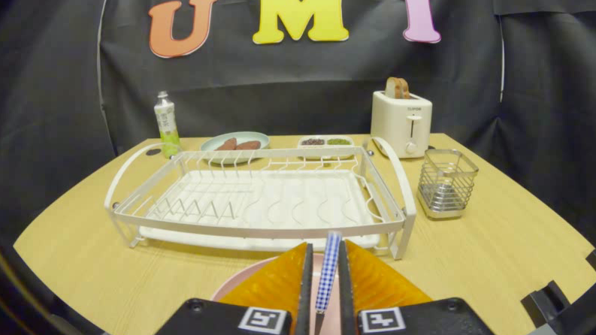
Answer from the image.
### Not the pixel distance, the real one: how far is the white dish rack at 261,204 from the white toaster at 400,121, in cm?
Approx. 37.7 centimeters

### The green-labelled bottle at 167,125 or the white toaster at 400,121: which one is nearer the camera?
The white toaster

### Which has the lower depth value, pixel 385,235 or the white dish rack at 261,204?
Pixel 385,235

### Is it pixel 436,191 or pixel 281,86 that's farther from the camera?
Pixel 281,86

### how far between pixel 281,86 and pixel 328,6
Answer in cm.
Approx. 38.3 centimeters

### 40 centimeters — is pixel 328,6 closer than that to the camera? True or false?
False

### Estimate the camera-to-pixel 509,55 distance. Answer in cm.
Approx. 60.1 centimeters

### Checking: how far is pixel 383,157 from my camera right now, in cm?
Approx. 57.9 centimeters

